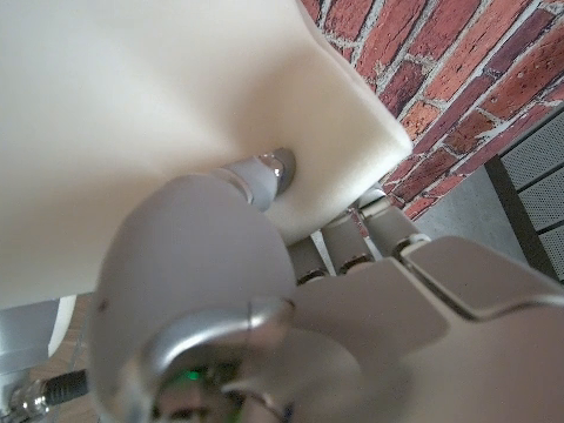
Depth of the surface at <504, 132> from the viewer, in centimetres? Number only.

52.4

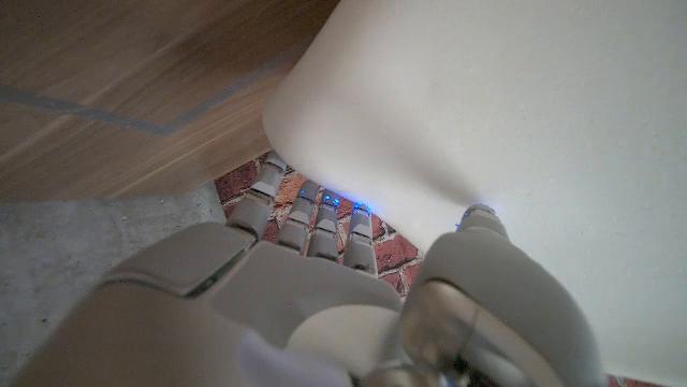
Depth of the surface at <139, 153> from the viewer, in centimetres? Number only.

33.8

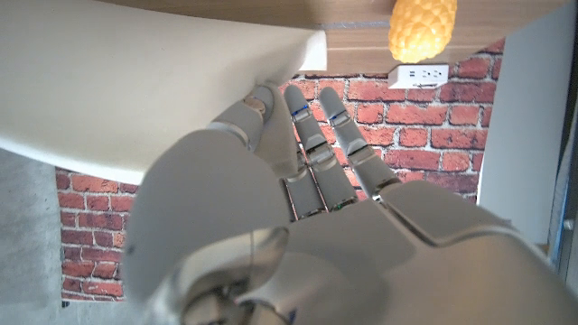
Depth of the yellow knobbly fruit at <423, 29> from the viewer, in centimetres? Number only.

27.8

